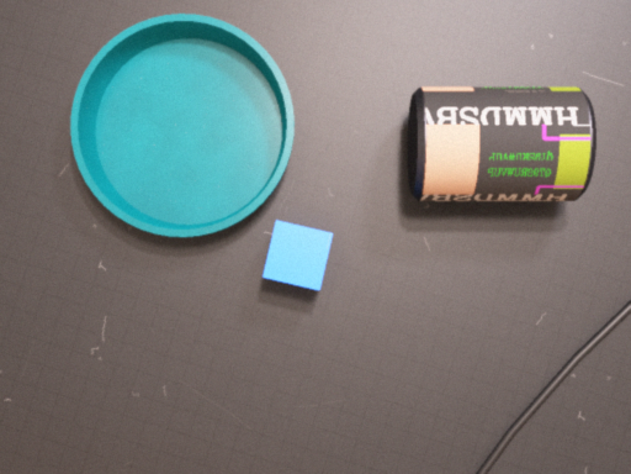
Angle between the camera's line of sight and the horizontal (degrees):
88
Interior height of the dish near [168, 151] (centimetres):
2.7
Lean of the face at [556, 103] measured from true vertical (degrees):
54
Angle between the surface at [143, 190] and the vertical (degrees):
90
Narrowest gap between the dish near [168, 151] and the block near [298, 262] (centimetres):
1.5
